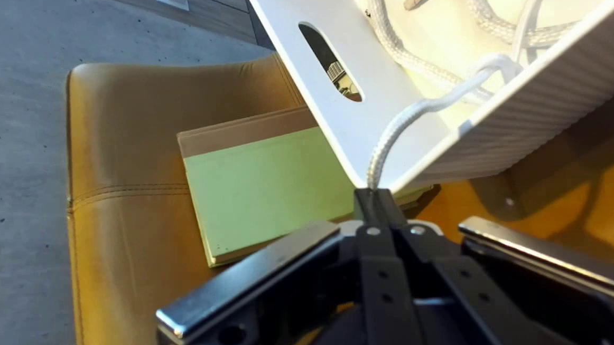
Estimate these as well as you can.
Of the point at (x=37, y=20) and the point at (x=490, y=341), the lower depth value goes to the point at (x=490, y=341).
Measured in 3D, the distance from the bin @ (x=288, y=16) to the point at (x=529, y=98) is 21.0cm.
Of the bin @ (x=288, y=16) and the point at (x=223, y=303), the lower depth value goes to the point at (x=223, y=303).
